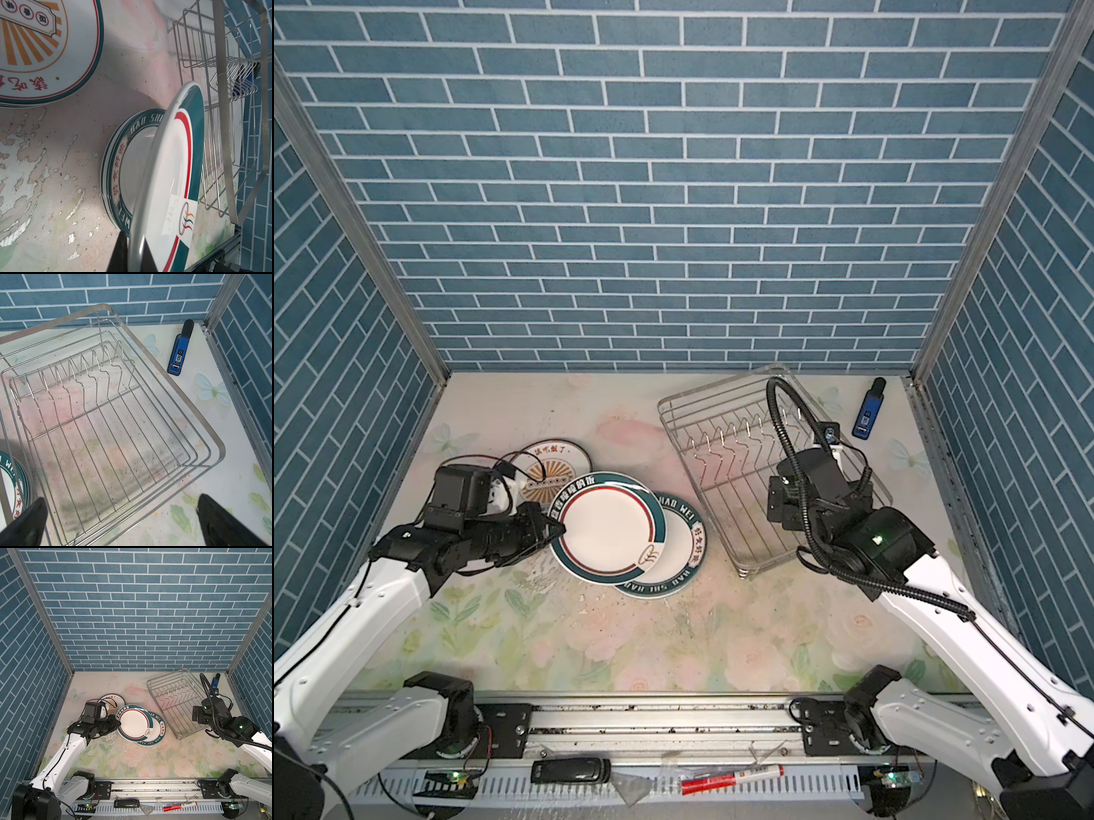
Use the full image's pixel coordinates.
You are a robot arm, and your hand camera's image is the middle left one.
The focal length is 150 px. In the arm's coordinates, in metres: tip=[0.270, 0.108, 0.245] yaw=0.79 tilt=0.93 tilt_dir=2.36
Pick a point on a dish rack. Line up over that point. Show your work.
Dish rack: pixel (99, 438)
Spot straight below the gripper: (119, 499)
Gap right in the image ≈ -0.045 m
Gap up in the image ≈ 0.117 m
Image right, in the arm's axes = (cos(yaw), sin(yaw)) = (cos(0.79), sin(0.79)) = (0.704, 0.710)
Image up, in the arm's axes = (-sin(yaw), cos(yaw)) = (-0.710, 0.704)
Move = gap right × image right + gap up × image up = -0.045 × (0.704, 0.710) + 0.117 × (-0.710, 0.704) = (-0.115, 0.050) m
Goal = tip + move = (0.270, 0.108) + (-0.115, 0.050) = (0.155, 0.158) m
Distance to move = √((-0.115)² + 0.050²) = 0.125 m
Lined up to begin with (within 0.02 m)? 0.125 ≥ 0.02, so no
